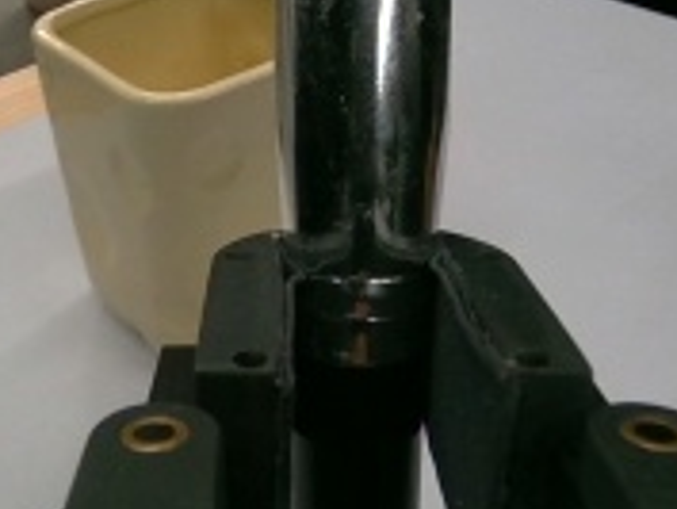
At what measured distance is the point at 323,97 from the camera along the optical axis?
0.081 meters

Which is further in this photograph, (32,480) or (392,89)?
(32,480)

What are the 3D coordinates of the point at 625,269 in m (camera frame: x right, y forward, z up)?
(0.110, 0.329, -0.006)

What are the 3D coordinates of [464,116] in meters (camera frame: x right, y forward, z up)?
(0.062, 0.422, 0.069)

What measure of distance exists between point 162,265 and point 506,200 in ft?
0.571

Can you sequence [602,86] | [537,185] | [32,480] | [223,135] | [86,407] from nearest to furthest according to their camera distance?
[223,135] < [32,480] < [86,407] < [537,185] < [602,86]

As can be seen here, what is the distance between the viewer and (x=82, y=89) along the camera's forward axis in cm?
23.0

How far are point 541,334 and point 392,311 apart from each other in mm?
16

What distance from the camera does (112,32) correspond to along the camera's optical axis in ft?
0.885

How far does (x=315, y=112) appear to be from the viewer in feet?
0.270

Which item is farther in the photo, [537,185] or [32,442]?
[537,185]

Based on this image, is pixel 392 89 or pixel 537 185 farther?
pixel 537 185

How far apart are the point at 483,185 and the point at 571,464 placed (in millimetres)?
311

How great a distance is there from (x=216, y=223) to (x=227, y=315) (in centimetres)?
16.2

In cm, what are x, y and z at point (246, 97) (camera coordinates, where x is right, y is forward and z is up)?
(-2.5, 22.0, 4.2)

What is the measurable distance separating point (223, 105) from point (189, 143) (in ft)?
0.045

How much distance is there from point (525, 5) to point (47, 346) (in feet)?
1.220

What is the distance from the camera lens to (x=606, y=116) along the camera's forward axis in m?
0.421

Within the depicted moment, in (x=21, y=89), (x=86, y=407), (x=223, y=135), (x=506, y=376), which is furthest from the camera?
(x=21, y=89)

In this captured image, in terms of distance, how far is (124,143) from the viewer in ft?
0.738

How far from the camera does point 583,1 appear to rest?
533 millimetres

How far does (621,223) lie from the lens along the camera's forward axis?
353mm

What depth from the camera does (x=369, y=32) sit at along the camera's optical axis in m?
0.080
